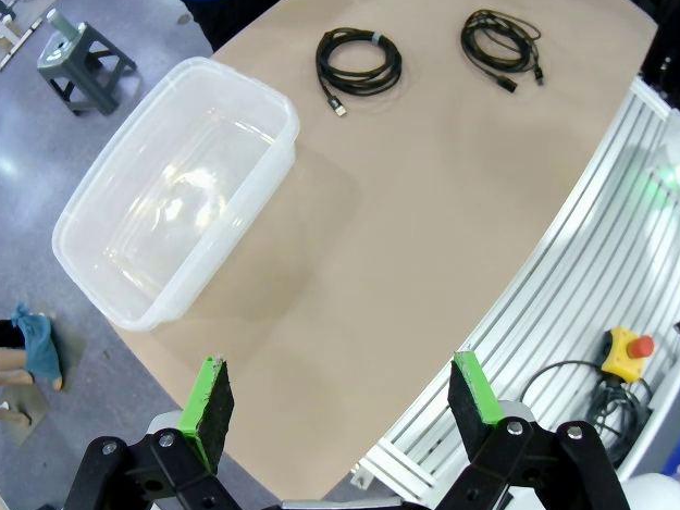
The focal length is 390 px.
What's the length of the vector from the surface at (x=306, y=422) to the surface at (x=627, y=462)? Use a full sentence.
The distance separating the surface at (x=306, y=422) and the surface at (x=627, y=462) is roughly 0.572 m.
What's the length of the vector from the surface at (x=641, y=270) to the surface at (x=114, y=319)? Use a full sentence.
The distance separating the surface at (x=641, y=270) and the surface at (x=114, y=319) is roughly 0.882 m.
What's the length of the vector from the surface at (x=330, y=432) to the surface at (x=357, y=53)? Use a full sentence.
The distance separating the surface at (x=330, y=432) and the surface at (x=357, y=53) is roughly 0.564 m.
How far away does the surface at (x=357, y=53) sit from the point where this was shot? Use a full sentence.
The surface at (x=357, y=53) lies at roughly 0.581 m from the camera.
What depth would a depth sensor at the camera report for the surface at (x=402, y=74)? Use a full sentence.
In camera coordinates, the surface at (x=402, y=74) has a depth of 0.567 m.
distance camera the surface at (x=306, y=422)
Use a full sentence.
The surface at (x=306, y=422) appears at a camera distance of 0.471 m.
For this image, determine the depth of the surface at (x=114, y=319). Use a full sentence.
The surface at (x=114, y=319) sits 0.392 m from the camera.
Which is the more faraway one, the surface at (x=627, y=462) or the surface at (x=641, y=270)? Use a full sentence.
Between the surface at (x=627, y=462) and the surface at (x=641, y=270), the more distant from the lens is the surface at (x=641, y=270).
